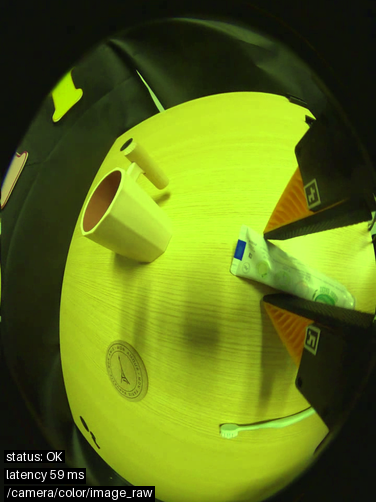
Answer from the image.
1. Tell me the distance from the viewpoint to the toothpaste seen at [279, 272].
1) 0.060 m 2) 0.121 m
2
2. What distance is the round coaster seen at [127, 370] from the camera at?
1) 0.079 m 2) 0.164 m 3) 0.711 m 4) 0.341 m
2
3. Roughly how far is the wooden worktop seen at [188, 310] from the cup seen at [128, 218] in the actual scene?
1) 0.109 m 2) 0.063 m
1
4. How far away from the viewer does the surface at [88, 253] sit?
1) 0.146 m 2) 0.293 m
2
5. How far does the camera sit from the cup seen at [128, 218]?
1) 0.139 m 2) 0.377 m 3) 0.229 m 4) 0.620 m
1
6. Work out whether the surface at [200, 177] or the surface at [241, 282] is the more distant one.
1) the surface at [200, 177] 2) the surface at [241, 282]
1
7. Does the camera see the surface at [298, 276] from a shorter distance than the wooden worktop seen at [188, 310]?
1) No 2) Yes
2
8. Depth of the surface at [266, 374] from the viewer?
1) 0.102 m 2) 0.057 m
1
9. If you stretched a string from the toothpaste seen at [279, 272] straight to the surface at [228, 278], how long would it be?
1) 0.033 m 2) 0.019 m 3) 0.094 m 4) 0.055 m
4
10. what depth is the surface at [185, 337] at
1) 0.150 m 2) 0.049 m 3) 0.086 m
1
